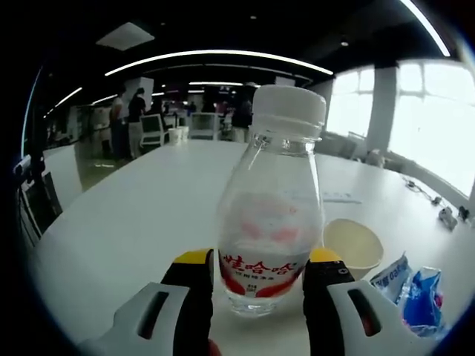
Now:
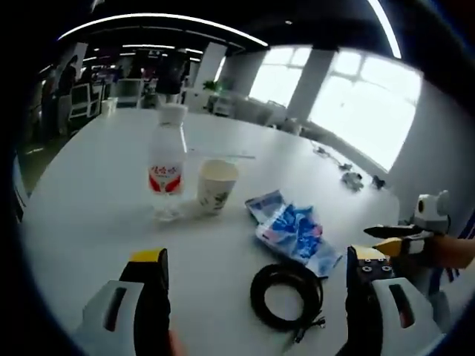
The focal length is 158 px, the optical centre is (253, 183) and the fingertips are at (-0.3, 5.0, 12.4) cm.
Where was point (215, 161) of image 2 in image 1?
[341, 222]
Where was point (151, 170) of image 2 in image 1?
[224, 260]
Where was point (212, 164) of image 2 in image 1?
[337, 227]
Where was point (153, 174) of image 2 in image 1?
[230, 269]
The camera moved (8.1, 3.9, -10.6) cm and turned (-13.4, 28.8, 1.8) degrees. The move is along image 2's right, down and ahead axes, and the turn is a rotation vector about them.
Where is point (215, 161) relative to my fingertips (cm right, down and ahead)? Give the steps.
Same point in image 1: (341, 222)
Lens distortion: too large to triangulate
Estimated depth ≈ 27.9 cm
Right of the camera = (x - centre x) · depth / focal length = (215 - 253) · 27.9 / 158 = -6.7 cm
Down from the camera = (y - centre y) · depth / focal length = (161 - 183) · 27.9 / 158 = -3.9 cm
Offset = (right, down, depth) - fingertips = (-6.7, -3.9, 27.9) - (-0.3, 5.0, 12.4) = (-6.4, -8.9, 15.5) cm
If I closed now, would that point be between the fingertips? no
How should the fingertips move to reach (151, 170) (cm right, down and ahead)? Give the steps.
Same point in image 1: (224, 260)
Lens distortion: too large to triangulate
Estimated depth ≈ 17.0 cm
Right of the camera ≈ -13.0 cm
Down from the camera ≈ -1.6 cm
Offset = (right, down, depth) - fingertips = (-13.0, -1.6, 17.0) - (-0.3, 5.0, 12.4) = (-12.7, -6.6, 4.6) cm
If I closed now, would that point be between the fingertips? no
